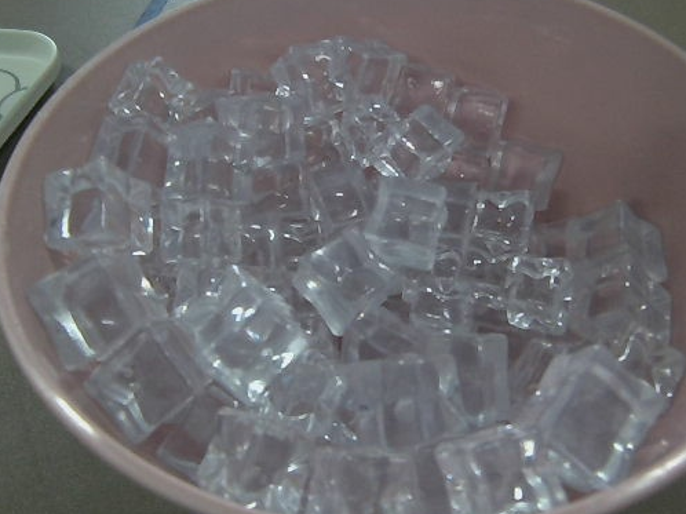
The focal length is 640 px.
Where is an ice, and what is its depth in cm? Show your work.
Location: (134, 397)
Opposite edges: (109, 413), (186, 346)
Apparent span = sqrt((186 - 109)**2 + (413 - 346)**2) = 102 px
Actual span ~ 2.5 cm
Distance = focal length * actual span / apparent span = 640 * 2.5 / 102 = 15.7 cm
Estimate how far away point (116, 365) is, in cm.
14.6
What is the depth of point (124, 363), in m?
0.15
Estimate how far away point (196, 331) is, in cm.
16.3
